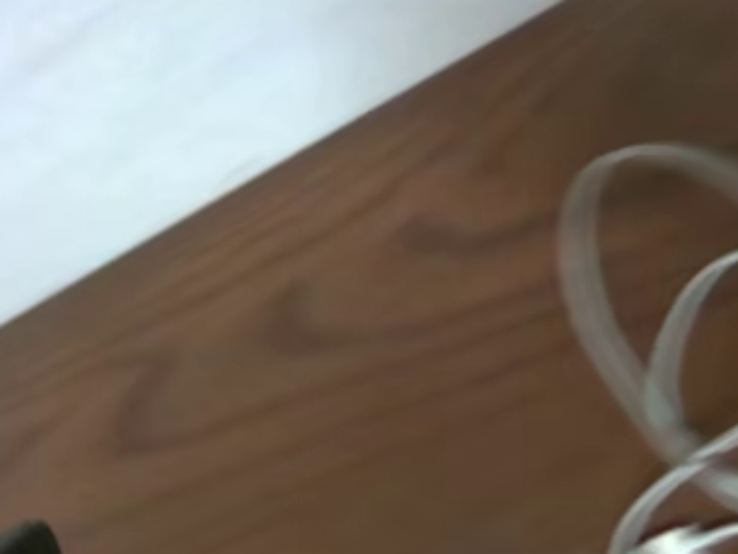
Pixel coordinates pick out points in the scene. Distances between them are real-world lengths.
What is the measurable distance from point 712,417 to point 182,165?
9.98 inches

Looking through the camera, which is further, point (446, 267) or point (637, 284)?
point (446, 267)

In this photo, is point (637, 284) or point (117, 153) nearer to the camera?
point (637, 284)

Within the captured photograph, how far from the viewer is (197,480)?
0.357m

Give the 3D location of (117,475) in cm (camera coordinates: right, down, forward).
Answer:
(-11.8, 9.4, 37.8)

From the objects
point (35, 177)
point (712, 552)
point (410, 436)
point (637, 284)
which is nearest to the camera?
point (712, 552)

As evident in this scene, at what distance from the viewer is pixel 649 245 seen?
302 millimetres

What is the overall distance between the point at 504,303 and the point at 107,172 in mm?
185

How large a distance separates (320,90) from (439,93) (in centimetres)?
5.5

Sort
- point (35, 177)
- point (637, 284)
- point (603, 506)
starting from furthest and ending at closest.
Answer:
point (35, 177) > point (637, 284) > point (603, 506)

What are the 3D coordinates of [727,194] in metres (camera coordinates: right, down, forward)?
(0.139, -0.032, 0.295)

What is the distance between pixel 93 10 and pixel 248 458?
189 mm

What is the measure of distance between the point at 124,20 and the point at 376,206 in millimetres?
128

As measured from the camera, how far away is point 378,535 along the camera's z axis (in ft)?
1.022

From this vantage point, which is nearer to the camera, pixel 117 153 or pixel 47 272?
pixel 117 153

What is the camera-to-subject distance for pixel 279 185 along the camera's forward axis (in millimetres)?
390

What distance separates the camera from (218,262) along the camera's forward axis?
39.1cm

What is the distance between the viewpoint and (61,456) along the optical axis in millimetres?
396

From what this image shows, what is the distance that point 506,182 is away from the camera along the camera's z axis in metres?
0.338

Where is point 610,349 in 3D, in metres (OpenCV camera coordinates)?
(0.094, 0.028, 0.295)

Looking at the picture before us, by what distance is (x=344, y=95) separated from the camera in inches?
14.40

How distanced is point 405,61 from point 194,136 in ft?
0.328

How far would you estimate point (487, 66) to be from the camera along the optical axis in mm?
361
